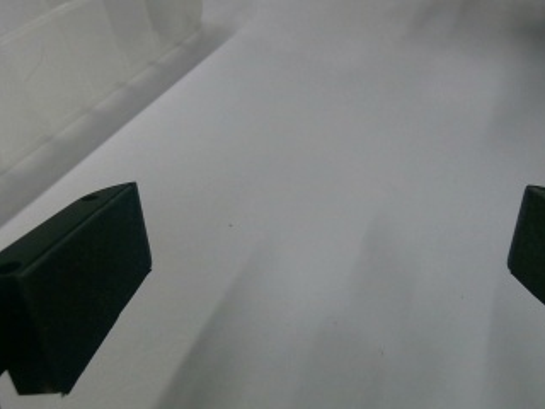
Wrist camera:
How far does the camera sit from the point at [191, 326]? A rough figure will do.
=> Estimated at 13 cm.
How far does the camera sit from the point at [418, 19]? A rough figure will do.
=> Estimated at 26 cm.
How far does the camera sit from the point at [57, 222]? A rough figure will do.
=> Estimated at 7 cm.
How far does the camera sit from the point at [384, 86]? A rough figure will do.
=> Estimated at 21 cm.
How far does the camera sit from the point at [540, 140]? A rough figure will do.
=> Estimated at 18 cm.
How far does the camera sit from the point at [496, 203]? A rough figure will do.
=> Estimated at 16 cm.
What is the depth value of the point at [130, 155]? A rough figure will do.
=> 18 cm from the camera.
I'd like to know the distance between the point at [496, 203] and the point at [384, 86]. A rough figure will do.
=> approx 9 cm
